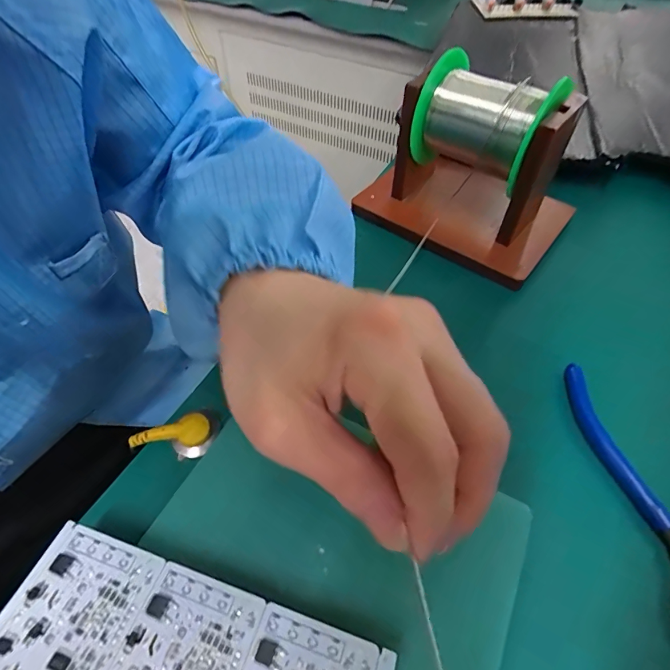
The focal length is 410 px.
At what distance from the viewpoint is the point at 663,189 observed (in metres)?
0.320

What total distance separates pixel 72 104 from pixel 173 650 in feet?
0.750

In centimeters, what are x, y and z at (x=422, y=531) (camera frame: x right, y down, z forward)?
(2.6, 6.0, 12.5)

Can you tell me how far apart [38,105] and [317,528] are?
22.6 centimetres

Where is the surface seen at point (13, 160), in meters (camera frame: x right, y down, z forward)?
(-0.154, -0.084, 0.197)

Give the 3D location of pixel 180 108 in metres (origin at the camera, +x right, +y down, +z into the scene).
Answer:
(-0.102, -0.150, 0.271)

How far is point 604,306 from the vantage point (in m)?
0.436

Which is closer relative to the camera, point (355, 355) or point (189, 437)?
point (355, 355)

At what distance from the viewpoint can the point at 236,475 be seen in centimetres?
19.0

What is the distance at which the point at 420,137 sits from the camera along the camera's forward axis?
0.271m

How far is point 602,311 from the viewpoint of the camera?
17.40 inches

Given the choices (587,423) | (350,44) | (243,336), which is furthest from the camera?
(350,44)

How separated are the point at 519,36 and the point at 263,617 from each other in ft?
2.284

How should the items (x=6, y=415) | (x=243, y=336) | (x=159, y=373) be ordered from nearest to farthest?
(x=243, y=336), (x=6, y=415), (x=159, y=373)

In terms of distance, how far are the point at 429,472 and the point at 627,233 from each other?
36.1 centimetres

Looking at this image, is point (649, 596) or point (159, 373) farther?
point (159, 373)

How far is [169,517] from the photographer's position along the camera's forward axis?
0.185 m

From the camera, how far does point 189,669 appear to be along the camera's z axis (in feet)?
0.449

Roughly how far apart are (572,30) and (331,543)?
70.8 cm

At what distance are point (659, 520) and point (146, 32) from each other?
1.215 feet

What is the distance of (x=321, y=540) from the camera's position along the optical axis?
174 millimetres

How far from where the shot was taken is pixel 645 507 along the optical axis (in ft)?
0.594
